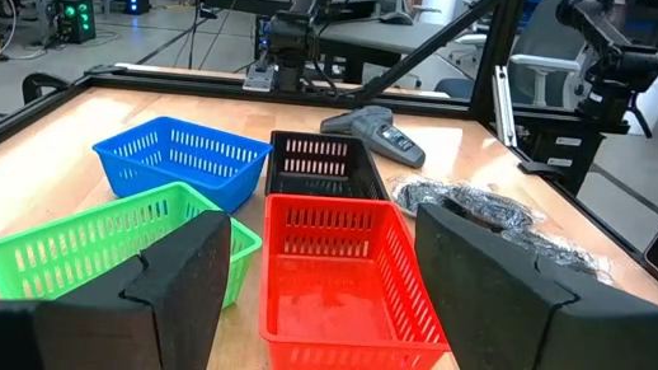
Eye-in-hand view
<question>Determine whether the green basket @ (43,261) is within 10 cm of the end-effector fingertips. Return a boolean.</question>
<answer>false</answer>
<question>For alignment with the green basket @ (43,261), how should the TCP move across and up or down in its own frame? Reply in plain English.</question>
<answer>It's 18.1 cm left and 12.1 cm down.</answer>
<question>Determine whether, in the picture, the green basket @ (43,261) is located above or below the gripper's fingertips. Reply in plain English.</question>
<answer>In the picture, the green basket @ (43,261) is below the gripper's fingertips.</answer>
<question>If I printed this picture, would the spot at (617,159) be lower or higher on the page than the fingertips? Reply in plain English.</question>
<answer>In the picture, the spot at (617,159) appears higher than the fingertips.</answer>
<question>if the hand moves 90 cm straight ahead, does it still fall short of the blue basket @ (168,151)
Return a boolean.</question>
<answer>false</answer>
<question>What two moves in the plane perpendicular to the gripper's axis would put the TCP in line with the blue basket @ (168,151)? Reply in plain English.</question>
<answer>Shift 15.3 cm left and 12.6 cm down.</answer>
